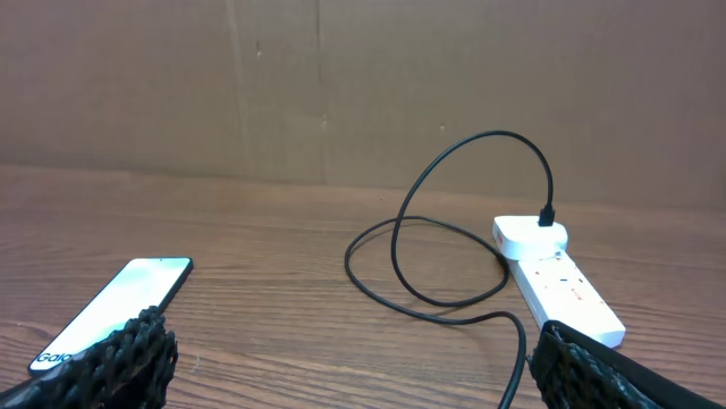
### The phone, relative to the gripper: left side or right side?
left

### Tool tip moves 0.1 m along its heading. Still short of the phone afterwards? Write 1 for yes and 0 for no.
1

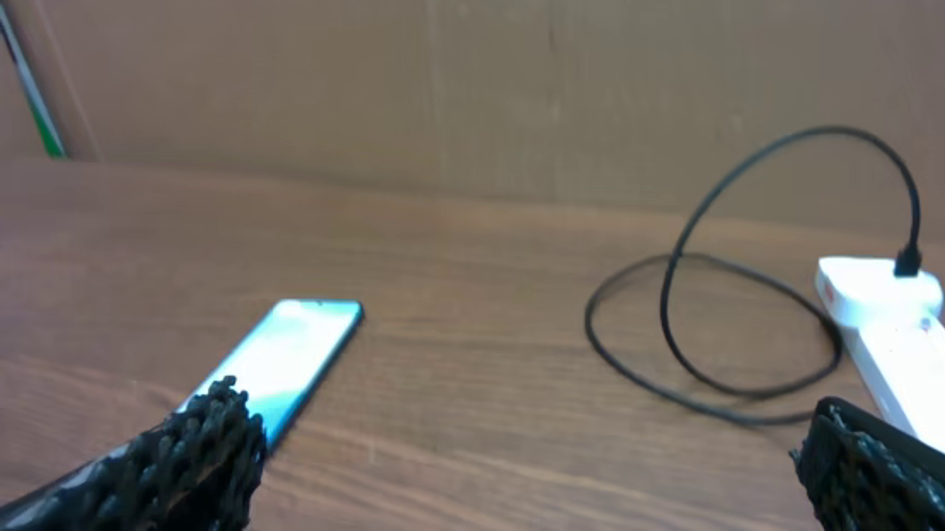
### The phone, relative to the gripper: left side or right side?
left

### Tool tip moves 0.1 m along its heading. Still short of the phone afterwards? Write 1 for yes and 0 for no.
1

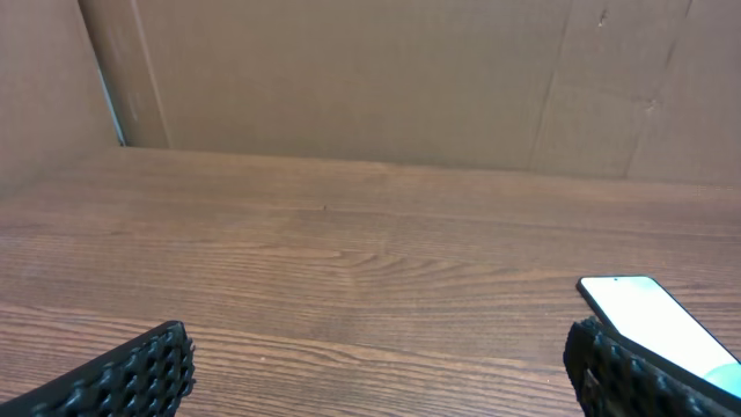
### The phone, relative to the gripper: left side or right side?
right

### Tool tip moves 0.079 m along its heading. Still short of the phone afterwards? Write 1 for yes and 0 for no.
1

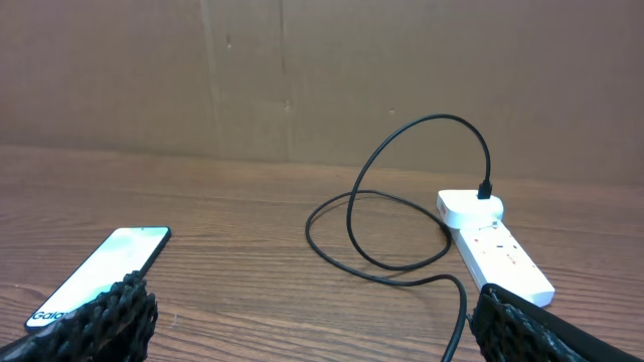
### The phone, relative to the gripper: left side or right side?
left

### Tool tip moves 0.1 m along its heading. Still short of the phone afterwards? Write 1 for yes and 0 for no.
1

